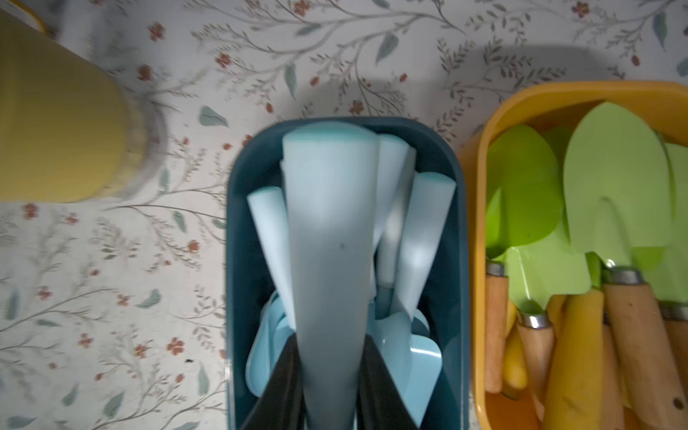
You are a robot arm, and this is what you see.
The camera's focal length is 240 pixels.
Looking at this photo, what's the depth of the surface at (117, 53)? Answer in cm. About 23.9 centimeters.
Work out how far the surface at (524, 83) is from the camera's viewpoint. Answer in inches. About 8.8 inches.
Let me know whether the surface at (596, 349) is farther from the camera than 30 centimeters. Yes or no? No.
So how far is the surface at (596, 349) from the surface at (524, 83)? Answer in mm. About 206 millimeters.
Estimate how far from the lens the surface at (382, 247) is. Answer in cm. About 18.0 centimeters.
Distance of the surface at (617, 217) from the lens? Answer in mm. About 172 millimeters.
